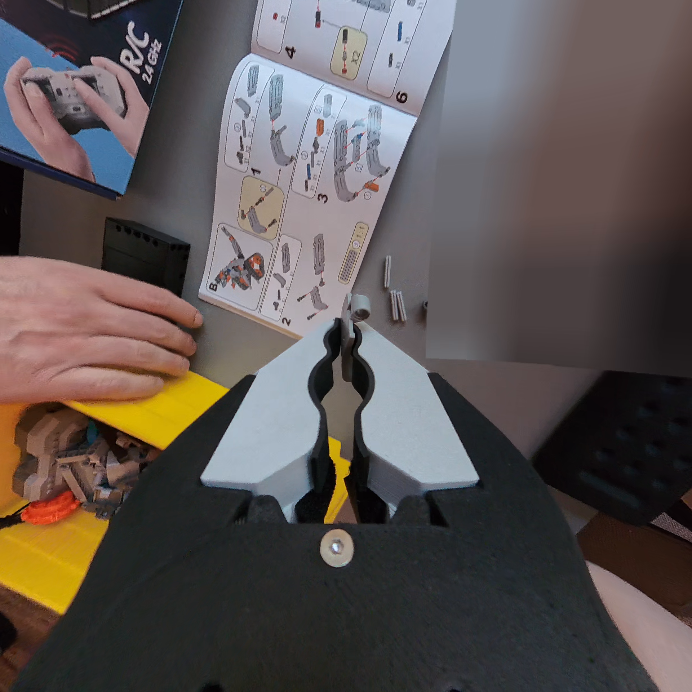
pixel 114,432 camera depth (inches): 10
pixel 342,285 distance to camera (inches): 9
range offset pixel 519,409 behind pixel 359,68 (inches): 2
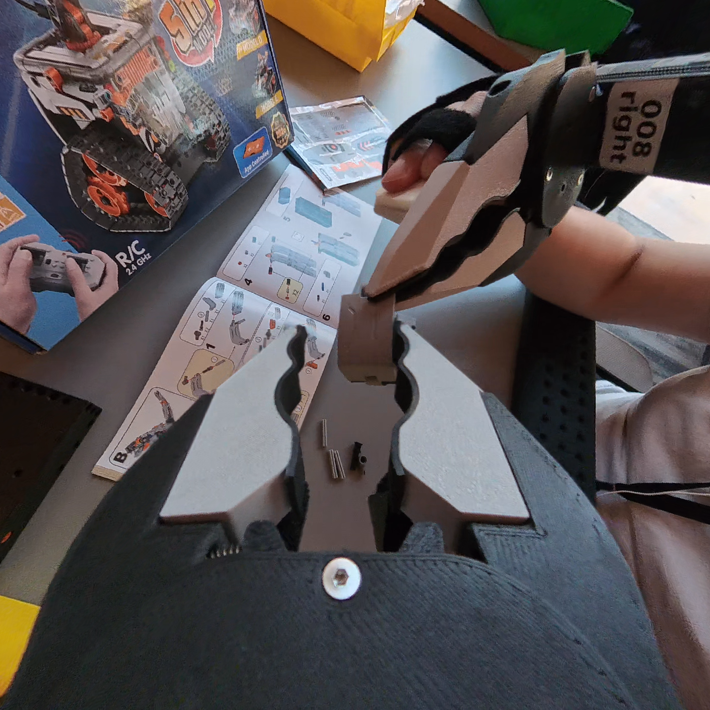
pixel 546,116 camera depth (inches): 6
pixel 373,549 distance to camera (inches): 10
range offset pixel 157,381 behind pixel 556,94 (inches): 4
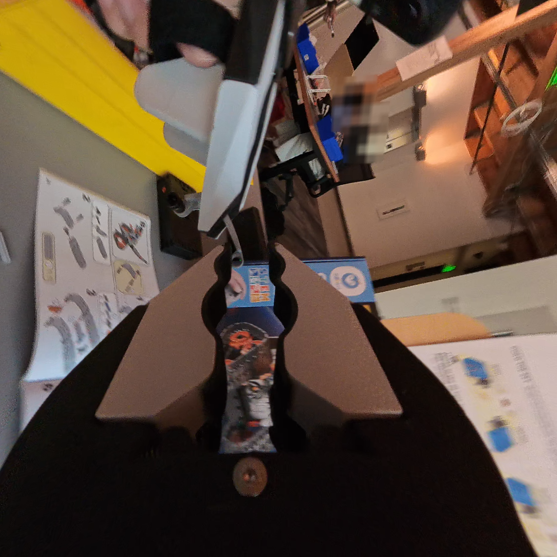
pixel 157,258 camera depth (inches): 14
pixel 2,210 distance to camera (inches): 8
